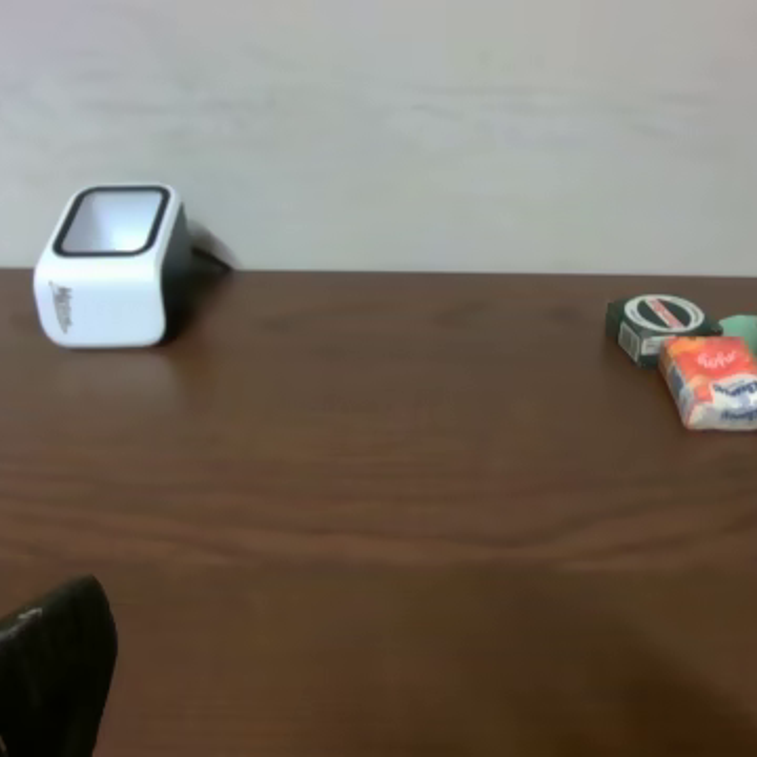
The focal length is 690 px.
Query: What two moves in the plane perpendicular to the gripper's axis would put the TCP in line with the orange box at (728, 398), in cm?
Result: 17.0 cm right and 11.0 cm down
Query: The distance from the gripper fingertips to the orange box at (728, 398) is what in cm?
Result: 35.6 cm
